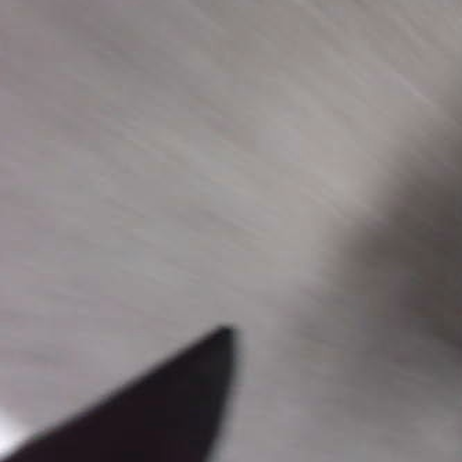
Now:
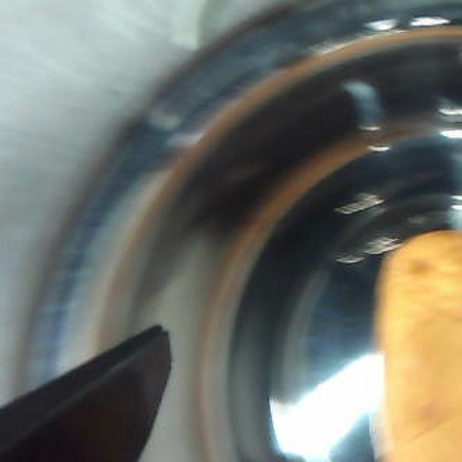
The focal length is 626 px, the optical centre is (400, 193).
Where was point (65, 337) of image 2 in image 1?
out of view
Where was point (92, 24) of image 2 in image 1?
out of view
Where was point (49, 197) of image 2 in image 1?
out of view
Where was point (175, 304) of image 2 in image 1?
out of view
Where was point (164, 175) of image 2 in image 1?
out of view
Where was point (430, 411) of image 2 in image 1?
out of view
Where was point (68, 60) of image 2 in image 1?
out of view
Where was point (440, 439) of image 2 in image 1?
out of view
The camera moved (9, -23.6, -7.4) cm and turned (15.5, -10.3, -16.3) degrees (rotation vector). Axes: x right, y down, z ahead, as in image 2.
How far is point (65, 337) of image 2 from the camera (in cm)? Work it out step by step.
Same point in image 1: out of view, so can't triangulate
Estimated depth ≈ 18.4 cm
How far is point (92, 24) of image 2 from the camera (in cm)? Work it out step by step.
Same point in image 1: out of view, so can't triangulate
Estimated depth ≈ 36.7 cm
